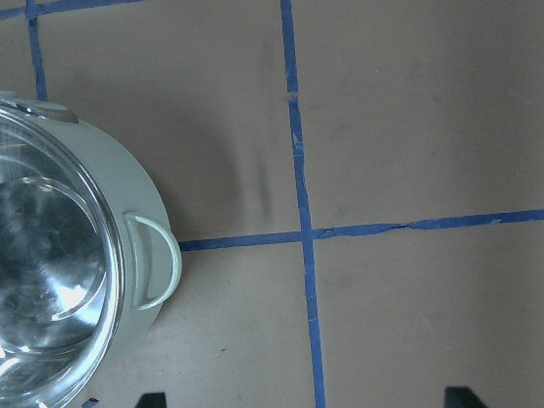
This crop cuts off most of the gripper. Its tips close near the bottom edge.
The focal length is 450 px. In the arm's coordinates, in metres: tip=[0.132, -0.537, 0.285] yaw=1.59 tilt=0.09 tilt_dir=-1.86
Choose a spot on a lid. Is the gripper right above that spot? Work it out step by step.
Lid: pixel (36, 275)
Spot straight below the gripper: (306, 275)
Error right in the picture ≈ -0.244 m
Error up in the picture ≈ 0.010 m
Picture right, in the arm's axes = (cos(yaw), sin(yaw)) = (cos(1.59), sin(1.59)) = (-0.019, 1.000)
Picture up, in the arm's axes = (-sin(yaw), cos(yaw)) = (-1.000, -0.019)
Move = error right * picture right + error up * picture up = -0.244 * (-0.019, 1.000) + 0.010 * (-1.000, -0.019) = (-0.005, -0.244) m
New position = tip + move = (0.132, -0.537) + (-0.005, -0.244) = (0.127, -0.781) m
Length of the move = sqrt((-0.005)^2 + (-0.244)^2) = 0.244 m
Lined up (within 0.02 m)? 0.244 >= 0.02, so no
